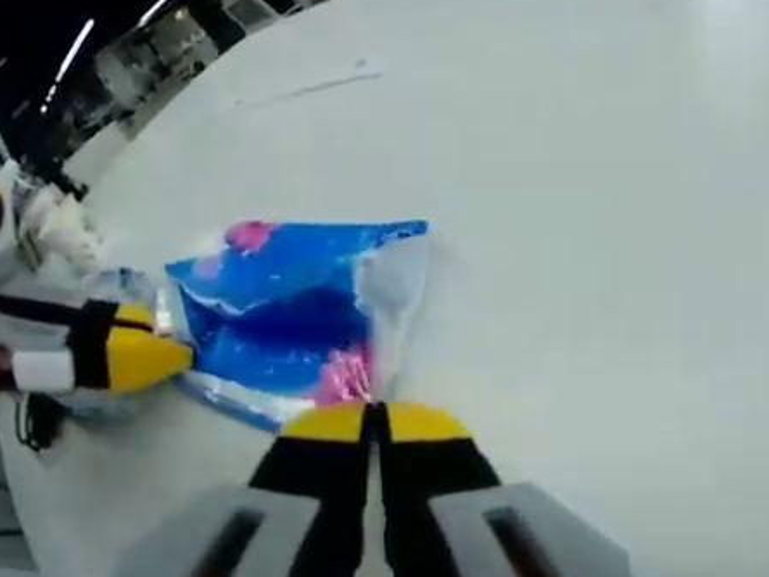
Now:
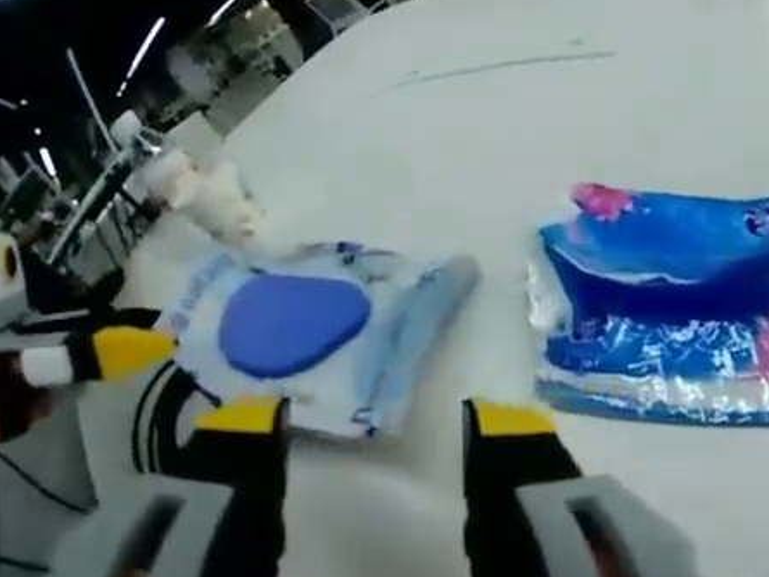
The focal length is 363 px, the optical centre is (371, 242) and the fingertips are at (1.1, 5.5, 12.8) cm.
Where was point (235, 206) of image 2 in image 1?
[78, 236]
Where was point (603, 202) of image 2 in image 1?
[251, 238]
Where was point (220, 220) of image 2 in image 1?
[69, 247]
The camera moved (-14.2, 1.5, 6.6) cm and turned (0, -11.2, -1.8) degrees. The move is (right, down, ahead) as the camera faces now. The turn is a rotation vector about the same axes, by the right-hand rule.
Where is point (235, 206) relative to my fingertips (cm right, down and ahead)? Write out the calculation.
Match in image 1: (78, 236)
Lens distortion: too large to triangulate
Depth ~ 29.6 cm
Right of the camera ~ -11.7 cm
Down from the camera ~ -3.1 cm
From the fingertips = (right, down, depth) - fingertips = (-11.7, -3.1, 29.6) - (1.1, 5.5, 12.8) = (-12.8, -8.6, 16.8) cm
Between the fingers? no
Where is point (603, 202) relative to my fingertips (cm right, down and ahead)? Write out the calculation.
Match in image 1: (251, 238)
Lens distortion: too large to triangulate
Depth ~ 15.1 cm
Right of the camera ~ 11.4 cm
Down from the camera ~ -1.9 cm
From the fingertips = (right, down, depth) - fingertips = (11.4, -1.9, 15.1) - (1.1, 5.5, 12.8) = (10.3, -7.4, 2.3) cm
Between the fingers? no
